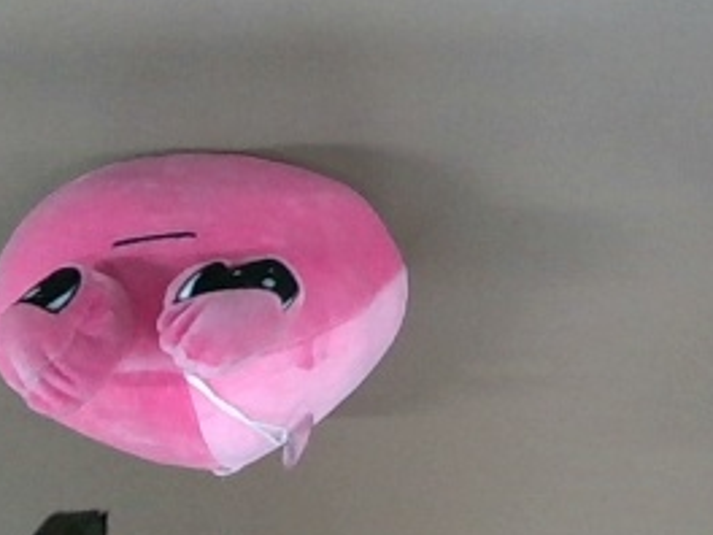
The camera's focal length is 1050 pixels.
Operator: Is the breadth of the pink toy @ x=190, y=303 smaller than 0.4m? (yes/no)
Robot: yes
